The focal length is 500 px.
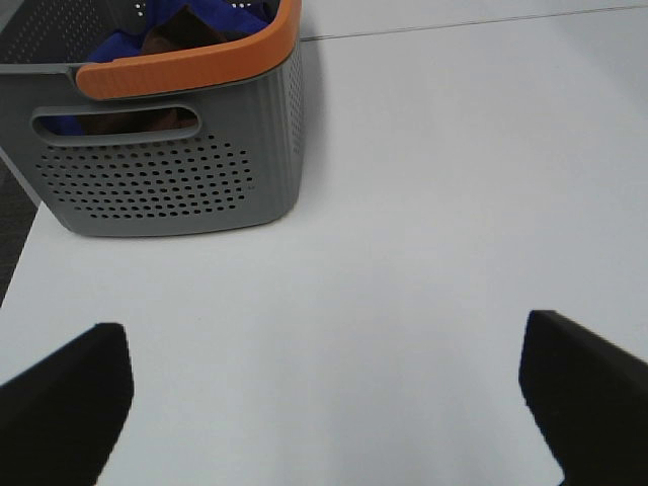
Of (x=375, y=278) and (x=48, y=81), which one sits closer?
(x=48, y=81)

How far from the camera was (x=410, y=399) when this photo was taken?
1.187 feet

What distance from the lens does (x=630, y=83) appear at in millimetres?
594

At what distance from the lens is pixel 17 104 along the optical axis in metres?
0.349

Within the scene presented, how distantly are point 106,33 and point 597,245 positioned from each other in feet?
1.980

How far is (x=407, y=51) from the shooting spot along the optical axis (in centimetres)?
67.0

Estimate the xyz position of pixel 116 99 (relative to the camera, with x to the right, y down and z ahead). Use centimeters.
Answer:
(-13.7, -8.1, 33.7)

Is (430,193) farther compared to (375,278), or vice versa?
(430,193)

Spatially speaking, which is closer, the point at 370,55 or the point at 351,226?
the point at 351,226

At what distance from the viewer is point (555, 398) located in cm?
10.7

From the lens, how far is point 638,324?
390mm

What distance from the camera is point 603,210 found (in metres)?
0.468

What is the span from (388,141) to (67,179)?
1.047 ft

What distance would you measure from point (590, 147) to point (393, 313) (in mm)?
293

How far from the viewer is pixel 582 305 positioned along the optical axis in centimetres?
40.4

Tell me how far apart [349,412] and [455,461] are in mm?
76

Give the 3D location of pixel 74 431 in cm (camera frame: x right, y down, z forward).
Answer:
(-4.7, 4.0, 9.5)

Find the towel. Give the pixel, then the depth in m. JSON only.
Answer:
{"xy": [167, 42], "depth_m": 0.526}
